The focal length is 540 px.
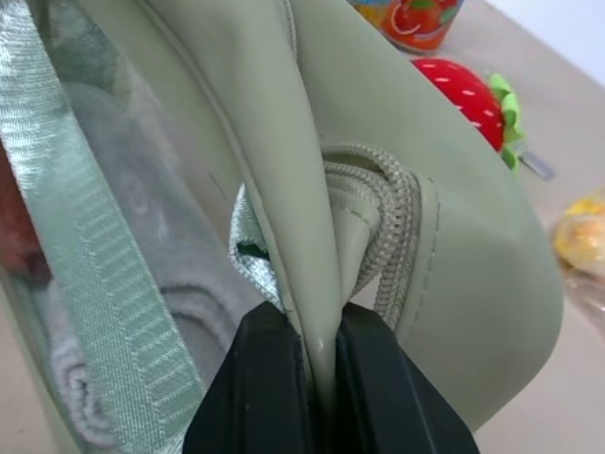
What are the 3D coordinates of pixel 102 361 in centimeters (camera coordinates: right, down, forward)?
(-4.7, 3.1, 12.2)

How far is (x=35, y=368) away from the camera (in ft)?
0.622

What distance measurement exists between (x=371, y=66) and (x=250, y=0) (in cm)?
2.9

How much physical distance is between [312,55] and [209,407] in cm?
8.1

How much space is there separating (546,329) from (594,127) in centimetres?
46.7

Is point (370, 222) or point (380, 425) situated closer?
point (380, 425)

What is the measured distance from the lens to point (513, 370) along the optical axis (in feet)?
0.418

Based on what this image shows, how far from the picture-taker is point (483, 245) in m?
0.109

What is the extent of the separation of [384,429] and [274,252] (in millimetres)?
32

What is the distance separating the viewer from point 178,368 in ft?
0.381

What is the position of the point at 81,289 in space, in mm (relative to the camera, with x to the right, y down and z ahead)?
(-56, 16, 133)

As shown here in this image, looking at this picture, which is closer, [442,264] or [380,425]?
[380,425]

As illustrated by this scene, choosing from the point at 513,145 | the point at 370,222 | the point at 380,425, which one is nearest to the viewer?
the point at 380,425

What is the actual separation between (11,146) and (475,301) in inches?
5.18

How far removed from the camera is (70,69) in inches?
6.90

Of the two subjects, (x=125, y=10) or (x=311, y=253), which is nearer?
(x=311, y=253)

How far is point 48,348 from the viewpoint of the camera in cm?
18.5

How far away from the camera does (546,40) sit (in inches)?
24.97

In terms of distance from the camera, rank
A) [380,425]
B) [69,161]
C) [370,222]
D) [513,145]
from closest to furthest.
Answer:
[380,425] → [370,222] → [69,161] → [513,145]

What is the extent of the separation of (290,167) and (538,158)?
38.8 centimetres

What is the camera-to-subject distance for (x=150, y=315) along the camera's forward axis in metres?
0.125

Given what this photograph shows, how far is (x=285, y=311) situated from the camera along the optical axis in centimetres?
8.1

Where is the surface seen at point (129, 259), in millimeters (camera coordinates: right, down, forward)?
(-44, 8, 134)
